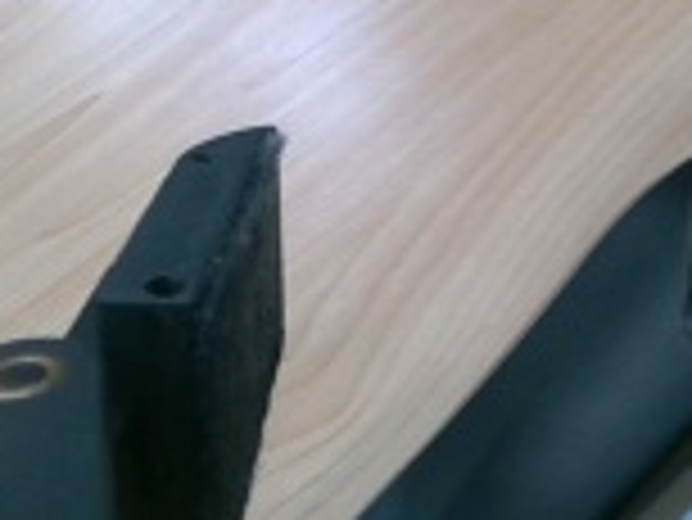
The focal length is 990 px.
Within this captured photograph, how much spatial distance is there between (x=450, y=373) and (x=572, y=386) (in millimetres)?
127

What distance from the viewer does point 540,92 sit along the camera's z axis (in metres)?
0.330

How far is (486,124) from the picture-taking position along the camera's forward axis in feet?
1.073

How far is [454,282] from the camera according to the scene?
287 millimetres

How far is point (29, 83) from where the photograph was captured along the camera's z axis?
0.409m

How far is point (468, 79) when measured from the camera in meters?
0.344

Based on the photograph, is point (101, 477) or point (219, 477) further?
point (219, 477)

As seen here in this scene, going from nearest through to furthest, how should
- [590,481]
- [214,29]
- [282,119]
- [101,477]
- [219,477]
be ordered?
[101,477] < [219,477] < [590,481] < [282,119] < [214,29]

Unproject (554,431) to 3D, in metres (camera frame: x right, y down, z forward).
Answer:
(0.029, 0.024, 0.139)

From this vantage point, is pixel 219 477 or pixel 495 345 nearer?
pixel 219 477

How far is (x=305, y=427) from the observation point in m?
0.269

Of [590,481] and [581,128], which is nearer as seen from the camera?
[590,481]

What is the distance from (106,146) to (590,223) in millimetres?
182

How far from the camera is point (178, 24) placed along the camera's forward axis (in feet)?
1.350

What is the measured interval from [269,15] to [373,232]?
136 millimetres

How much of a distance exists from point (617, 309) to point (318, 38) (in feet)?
0.867

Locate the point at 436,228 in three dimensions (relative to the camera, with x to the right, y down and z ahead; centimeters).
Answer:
(2.8, -1.0, 30.3)

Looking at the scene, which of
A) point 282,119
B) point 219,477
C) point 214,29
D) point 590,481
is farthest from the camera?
point 214,29

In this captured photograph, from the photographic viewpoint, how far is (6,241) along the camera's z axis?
345 mm

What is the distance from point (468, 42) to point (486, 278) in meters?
0.111

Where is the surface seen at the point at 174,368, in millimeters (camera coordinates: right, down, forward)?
(-13, 8, 75)

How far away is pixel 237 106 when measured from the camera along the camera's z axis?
36.5 cm

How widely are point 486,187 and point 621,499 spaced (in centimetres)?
18.1
